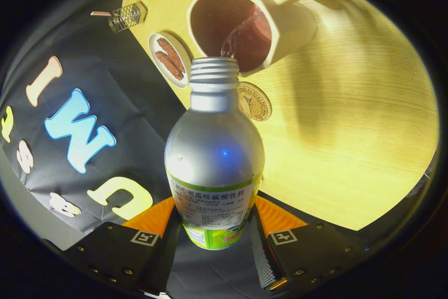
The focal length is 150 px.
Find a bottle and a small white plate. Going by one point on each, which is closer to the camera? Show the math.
Bottle: at (214, 147), depth ≈ 7.5 cm
Small white plate: at (180, 83), depth ≈ 44.8 cm
Compare the depths: 7.5 < 44.8
Closer to the camera: bottle
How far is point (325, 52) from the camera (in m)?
0.131
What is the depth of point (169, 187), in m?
0.711
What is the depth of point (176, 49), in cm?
30.2
